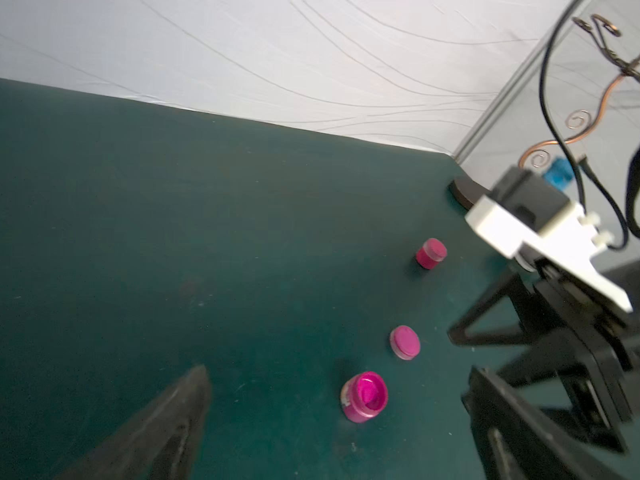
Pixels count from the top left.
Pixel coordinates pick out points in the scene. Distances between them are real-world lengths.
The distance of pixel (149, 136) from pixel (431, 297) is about 0.42 m.
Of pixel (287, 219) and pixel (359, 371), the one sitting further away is pixel (287, 219).
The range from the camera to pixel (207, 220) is 0.31 m.
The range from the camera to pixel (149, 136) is 0.36 m.
